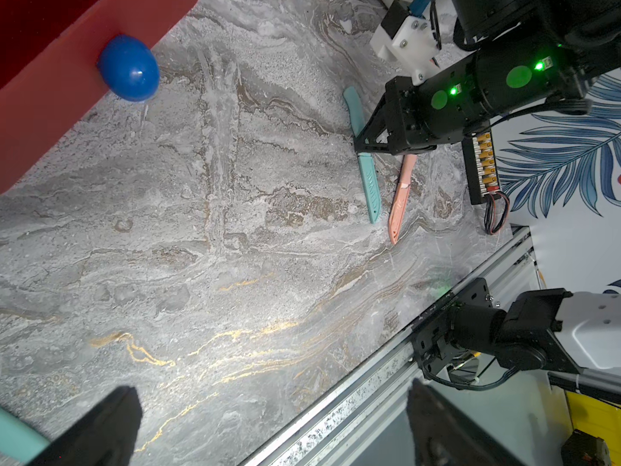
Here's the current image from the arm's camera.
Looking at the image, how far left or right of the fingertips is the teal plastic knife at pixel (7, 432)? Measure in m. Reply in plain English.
Roughly 0.20 m left.
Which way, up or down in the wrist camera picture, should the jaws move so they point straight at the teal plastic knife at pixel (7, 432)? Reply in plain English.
Shift down.
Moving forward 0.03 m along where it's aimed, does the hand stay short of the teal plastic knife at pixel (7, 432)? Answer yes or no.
Yes
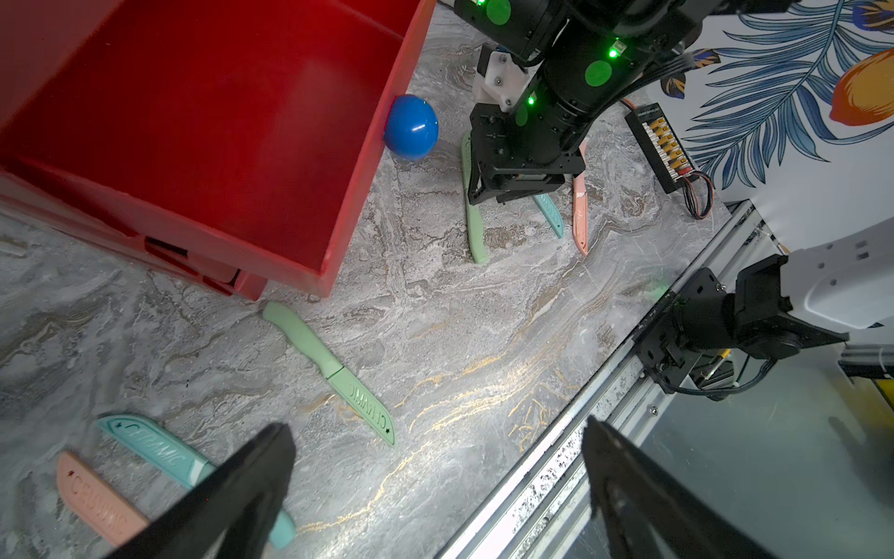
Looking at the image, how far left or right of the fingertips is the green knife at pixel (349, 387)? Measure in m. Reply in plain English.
Roughly 0.09 m left.
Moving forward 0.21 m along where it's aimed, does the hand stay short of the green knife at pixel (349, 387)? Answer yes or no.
No
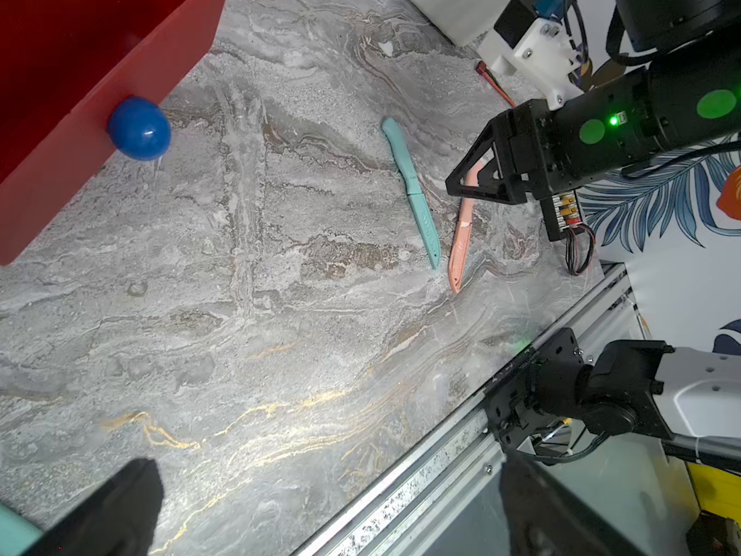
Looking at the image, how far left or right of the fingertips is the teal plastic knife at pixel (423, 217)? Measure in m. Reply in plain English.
Roughly 0.10 m right.
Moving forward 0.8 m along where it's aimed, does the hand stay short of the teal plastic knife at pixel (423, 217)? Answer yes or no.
No
